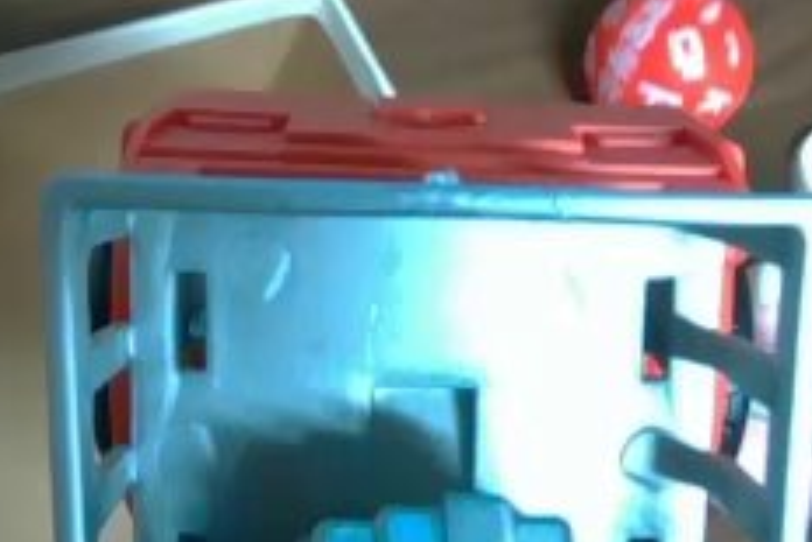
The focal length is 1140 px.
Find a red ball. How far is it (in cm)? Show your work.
Pixel: (673, 43)
Edges: (598, 30), (751, 64)
Apparent span = √((751 - 598)² + (64 - 30)²) = 157 px
Actual span ≈ 5.8 cm
Depth = focal length · actual span / apparent span = 1140 · 5.8 / 157 = 42.1 cm
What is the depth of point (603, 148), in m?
0.087
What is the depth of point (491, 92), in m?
0.447
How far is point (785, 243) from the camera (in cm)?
6.6
